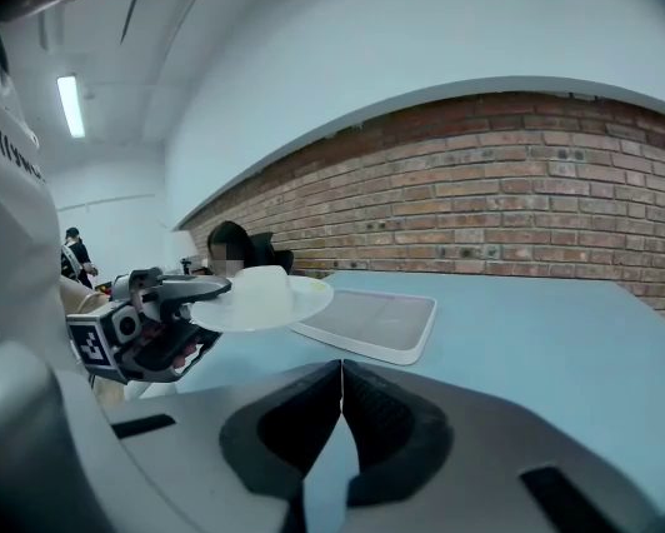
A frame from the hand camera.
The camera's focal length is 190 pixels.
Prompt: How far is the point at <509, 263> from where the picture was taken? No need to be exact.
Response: 52 cm

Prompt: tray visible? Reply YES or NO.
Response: YES

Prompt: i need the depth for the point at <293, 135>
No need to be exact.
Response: 79 cm

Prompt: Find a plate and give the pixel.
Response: <308, 300>

